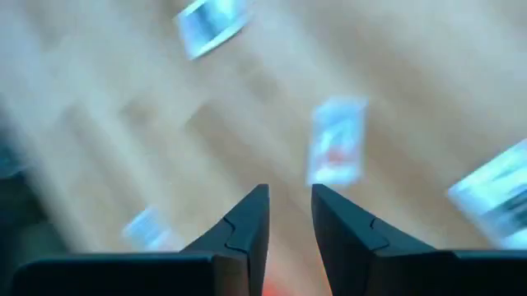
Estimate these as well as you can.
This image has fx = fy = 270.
### tool tip to the white packet @ column 339, row 116, distance please
(Unit: m) Return JSON.
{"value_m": 0.124}

